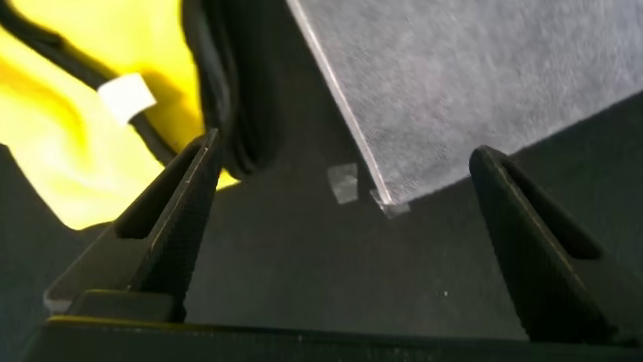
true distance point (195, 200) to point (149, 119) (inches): 4.0
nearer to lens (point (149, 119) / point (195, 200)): point (195, 200)
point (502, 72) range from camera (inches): 7.4
